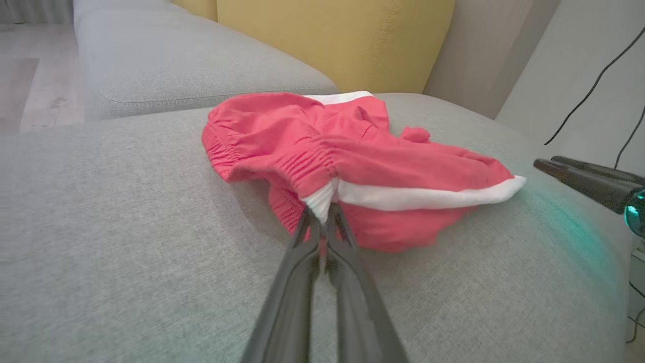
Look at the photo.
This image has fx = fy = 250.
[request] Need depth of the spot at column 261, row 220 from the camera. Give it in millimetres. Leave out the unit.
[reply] 174
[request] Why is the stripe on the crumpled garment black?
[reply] It isn't black; the stripe is white.
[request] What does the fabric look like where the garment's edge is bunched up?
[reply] Gathered into small ribbed folds
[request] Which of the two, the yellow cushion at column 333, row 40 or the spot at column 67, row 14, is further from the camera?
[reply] spot at column 67, row 14
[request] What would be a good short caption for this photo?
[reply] Gripper reaching clothing on a sofa
